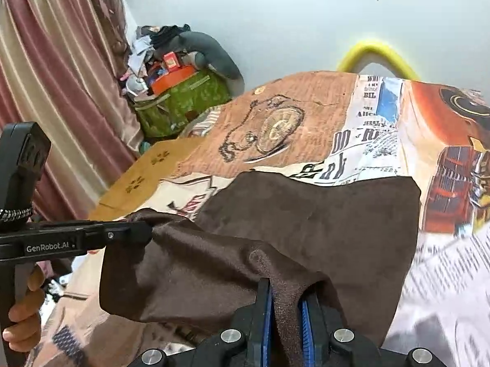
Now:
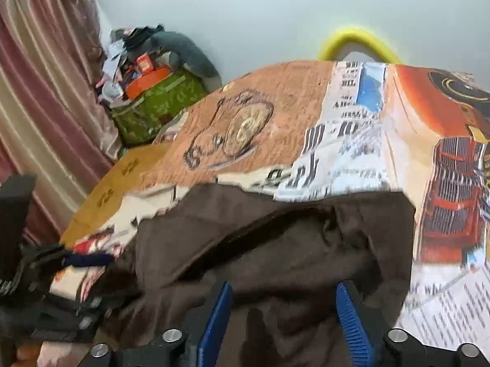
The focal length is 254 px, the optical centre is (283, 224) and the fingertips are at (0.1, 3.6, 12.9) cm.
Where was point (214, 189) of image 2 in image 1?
[261, 176]
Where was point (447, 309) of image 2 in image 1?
[444, 264]
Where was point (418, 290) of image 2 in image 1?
[423, 250]
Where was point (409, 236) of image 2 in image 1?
[417, 212]
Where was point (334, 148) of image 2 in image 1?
[359, 150]
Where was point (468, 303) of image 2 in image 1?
[460, 261]
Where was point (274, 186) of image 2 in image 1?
[309, 177]
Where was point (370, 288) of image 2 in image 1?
[388, 249]
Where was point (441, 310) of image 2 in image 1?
[440, 265]
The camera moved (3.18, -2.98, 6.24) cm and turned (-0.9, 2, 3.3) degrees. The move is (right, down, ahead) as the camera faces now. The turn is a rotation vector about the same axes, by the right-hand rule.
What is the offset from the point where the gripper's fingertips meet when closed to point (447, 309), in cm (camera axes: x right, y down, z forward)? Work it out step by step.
Same point in image 1: (444, 264)
Lens distortion: too large to triangulate
Depth ≈ 12.7 cm
Right of the camera ≈ 10.3 cm
Down from the camera ≈ 5.3 cm
Offset = (right, down, depth) − fingertips = (10.3, 5.3, 12.7) − (0.1, 3.6, 12.9) = (10.2, 1.7, -0.2) cm
Between the fingers? no
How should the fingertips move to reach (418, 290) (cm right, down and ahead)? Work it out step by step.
Same point in image 1: (423, 250)
Lens distortion: too large to triangulate
Depth ≈ 14.3 cm
Right of the camera ≈ 8.7 cm
Down from the camera ≈ 4.3 cm
Offset = (right, down, depth) − fingertips = (8.7, 4.3, 14.3) − (0.1, 3.6, 12.9) = (8.6, 0.7, 1.4) cm
Between the fingers? no
